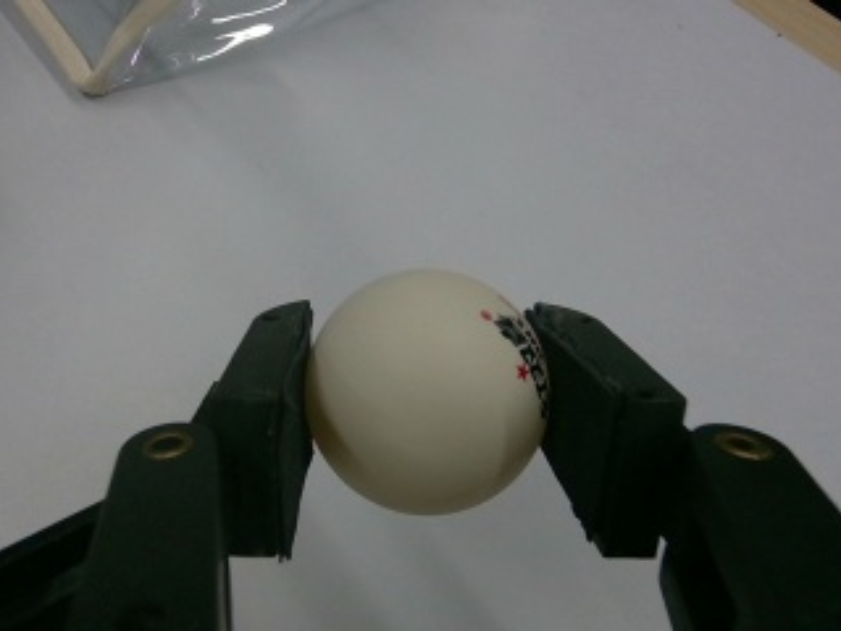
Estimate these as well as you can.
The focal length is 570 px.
(1) need width of the white ping-pong ball
[mm]
Solution: around 34 mm
